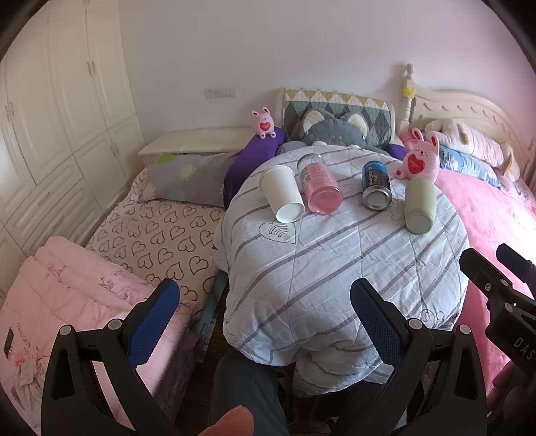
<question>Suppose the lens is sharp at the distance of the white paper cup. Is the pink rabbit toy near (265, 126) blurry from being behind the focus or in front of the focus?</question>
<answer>behind the focus</answer>
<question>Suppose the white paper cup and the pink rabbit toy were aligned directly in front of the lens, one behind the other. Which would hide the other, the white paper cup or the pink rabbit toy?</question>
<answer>the white paper cup</answer>
